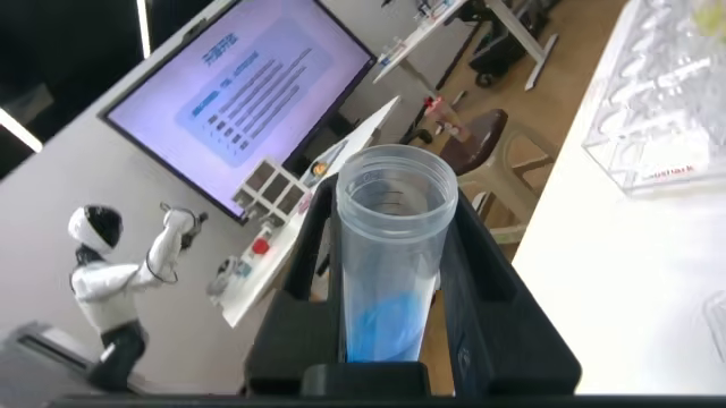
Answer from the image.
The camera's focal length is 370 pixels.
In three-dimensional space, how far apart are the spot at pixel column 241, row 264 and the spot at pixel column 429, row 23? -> about 1964mm
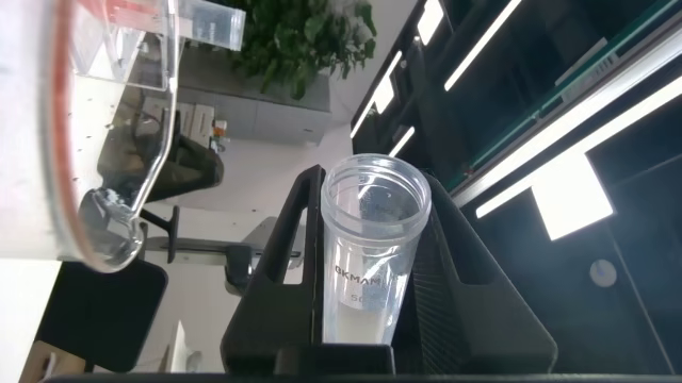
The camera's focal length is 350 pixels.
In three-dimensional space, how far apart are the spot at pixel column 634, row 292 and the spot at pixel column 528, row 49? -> about 2246mm
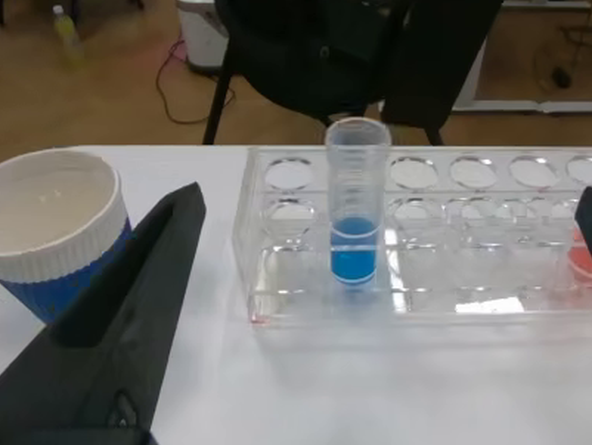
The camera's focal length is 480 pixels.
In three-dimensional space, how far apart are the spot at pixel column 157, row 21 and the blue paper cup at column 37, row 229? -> about 2286mm
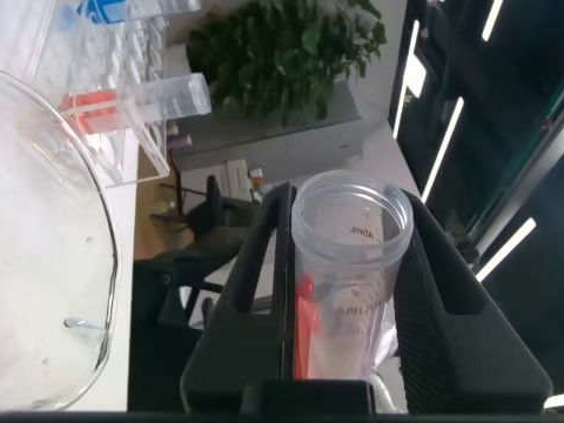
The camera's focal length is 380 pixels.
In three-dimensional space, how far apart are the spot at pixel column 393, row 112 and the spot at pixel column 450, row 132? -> about 775mm
